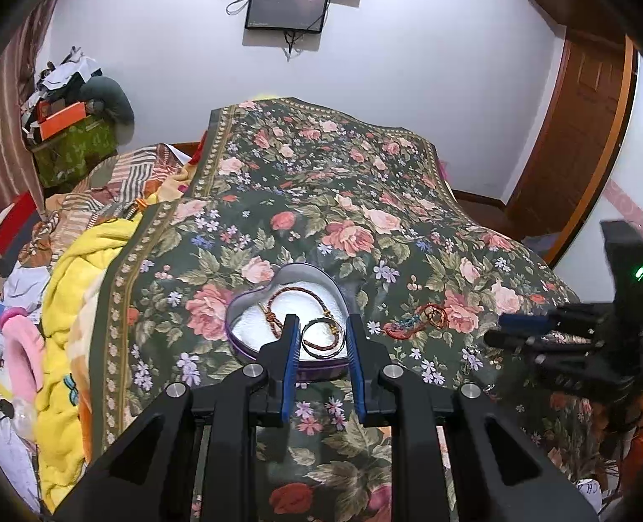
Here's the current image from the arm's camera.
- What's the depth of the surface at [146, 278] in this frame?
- approximately 213 millimetres
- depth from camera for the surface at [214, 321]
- approximately 203 millimetres
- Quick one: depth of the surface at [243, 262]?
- approximately 262 millimetres
